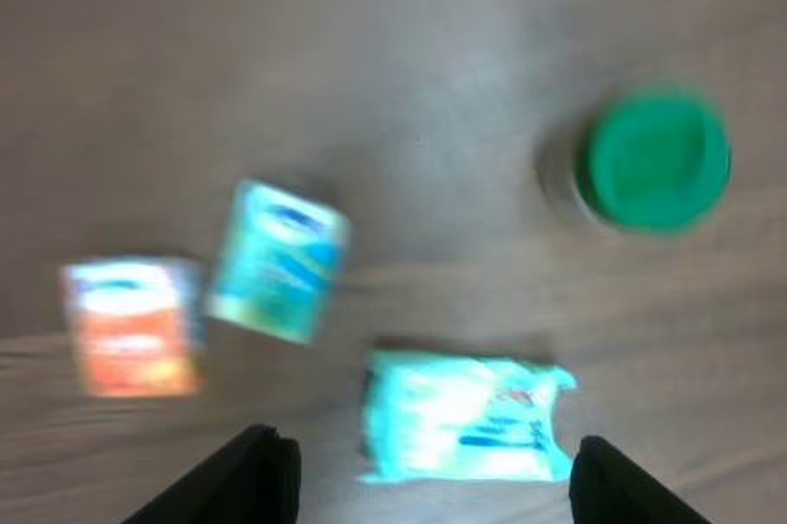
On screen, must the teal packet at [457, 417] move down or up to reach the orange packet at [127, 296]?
up

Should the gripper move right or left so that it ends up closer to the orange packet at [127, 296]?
left

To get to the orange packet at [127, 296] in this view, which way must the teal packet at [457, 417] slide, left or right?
left

